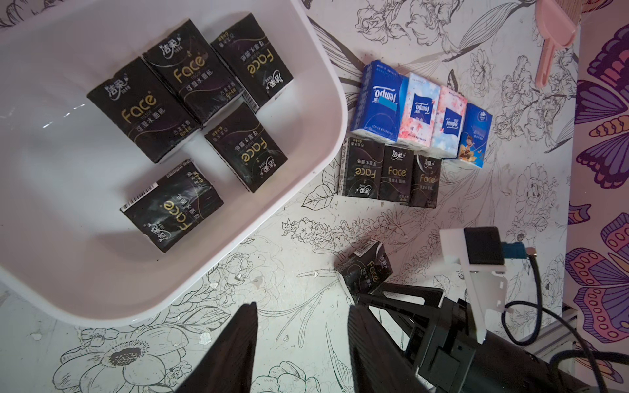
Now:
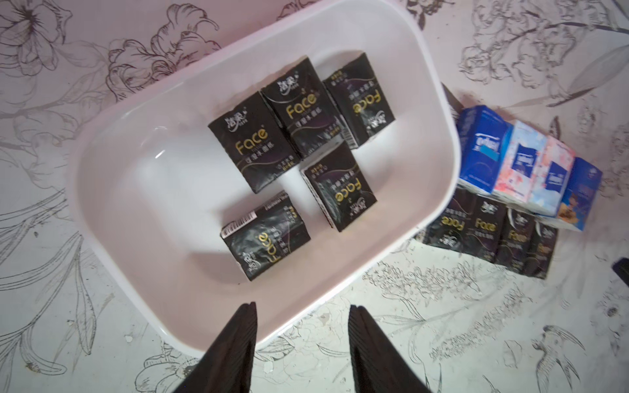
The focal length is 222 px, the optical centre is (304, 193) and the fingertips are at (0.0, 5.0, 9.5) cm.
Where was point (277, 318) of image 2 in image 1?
[179, 281]
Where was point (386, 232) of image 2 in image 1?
[289, 183]
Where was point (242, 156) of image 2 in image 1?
[132, 125]
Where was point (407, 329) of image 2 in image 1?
[341, 280]
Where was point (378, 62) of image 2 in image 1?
[265, 22]
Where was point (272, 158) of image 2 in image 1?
[165, 124]
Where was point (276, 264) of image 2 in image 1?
[189, 231]
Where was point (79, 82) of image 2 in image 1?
out of view
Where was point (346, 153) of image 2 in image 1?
[245, 114]
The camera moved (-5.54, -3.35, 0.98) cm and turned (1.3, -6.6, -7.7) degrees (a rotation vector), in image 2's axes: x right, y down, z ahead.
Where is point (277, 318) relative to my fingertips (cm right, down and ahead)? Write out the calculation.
In image 1: (179, 281)
Lens distortion: small
With the camera's turn undone = (179, 281) rotated by (-1.3, 6.6, 7.7) degrees = (200, 266)
Shift in x = 200 - 277 = -77 px
Pixels from centre = 200 - 304 = -104 px
Depth = (focal length × move right - pixels from centre × move ahead) / shift = (222 × (-5.54) - (-104) × 0.98) / (-77) = (-1229.88 - (-101.92)) / (-77) = -1127.96 / (-77) = 14.6 cm
Right of the camera ≈ -1.7 cm
Down from the camera ≈ 7.7 cm
Offset = (right, down, depth) - fingertips = (-1.7, 7.7, 14.6) - (0.0, 5.0, 9.5) = (-1.7, 2.7, 5.1) cm
Would closing now pinch that exact spot? no
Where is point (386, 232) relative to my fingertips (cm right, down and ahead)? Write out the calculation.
In image 1: (289, 183)
Lens distortion: small
With the camera's turn undone = (289, 183) rotated by (-1.3, 6.6, 7.7) degrees = (316, 188)
Shift in x = 316 - 386 = -70 px
Pixels from centre = 316 - 304 = 12 px
Depth = (focal length × move right - pixels from centre × move ahead) / shift = (222 × (-5.54) - 12 × 0.98) / (-70) = (-1229.88 - 11.76) / (-70) = -1241.64 / (-70) = 17.7 cm
Right of the camera = (x - centre x) × depth / focal length = (386 - 304) × 17.7 / 222 = 6.5 cm
Down from the camera = (y - centre y) × depth / focal length = (232 - 193) × 17.7 / 222 = 3.1 cm
Offset = (right, down, depth) - fingertips = (6.5, 3.1, 17.7) - (0.0, 5.0, 9.5) = (6.5, -1.9, 8.2) cm
Would closing now pinch that exact spot? no
